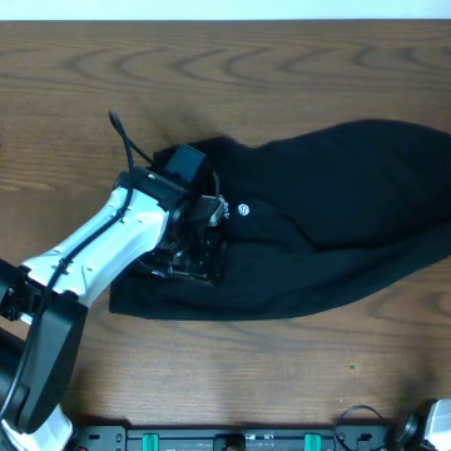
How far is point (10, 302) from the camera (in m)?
0.496
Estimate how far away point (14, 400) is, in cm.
45.8
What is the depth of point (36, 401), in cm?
45.3
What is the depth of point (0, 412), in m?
0.467
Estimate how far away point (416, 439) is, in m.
0.698
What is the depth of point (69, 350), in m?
0.464
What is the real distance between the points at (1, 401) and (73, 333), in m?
0.082
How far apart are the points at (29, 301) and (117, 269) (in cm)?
9.9
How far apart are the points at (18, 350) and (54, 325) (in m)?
0.060
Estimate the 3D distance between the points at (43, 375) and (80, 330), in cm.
4.5
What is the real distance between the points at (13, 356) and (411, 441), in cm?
50.9
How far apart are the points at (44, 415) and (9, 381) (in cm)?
5.0
